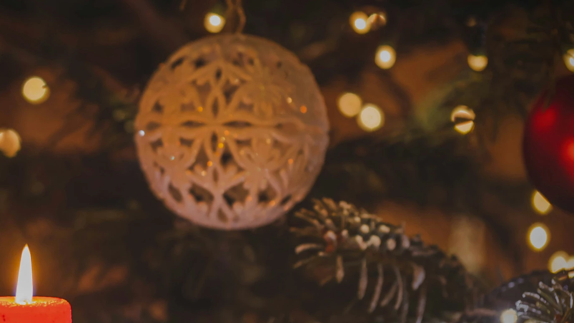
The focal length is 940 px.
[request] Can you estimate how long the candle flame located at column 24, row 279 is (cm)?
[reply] Around 2.3 centimetres.
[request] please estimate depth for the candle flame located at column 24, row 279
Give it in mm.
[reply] Around 362 millimetres.
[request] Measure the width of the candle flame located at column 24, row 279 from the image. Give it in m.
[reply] Around 0.006 metres.
